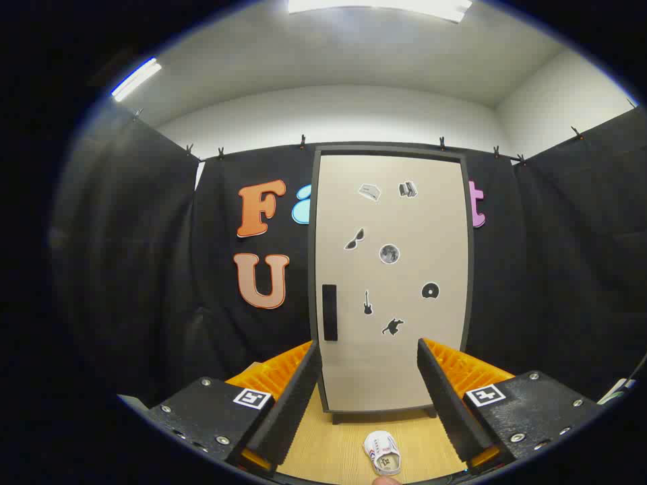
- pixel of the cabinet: <391, 283>
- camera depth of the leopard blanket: no leopard blanket visible
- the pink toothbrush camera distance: not visible
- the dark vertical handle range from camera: 18.7 inches
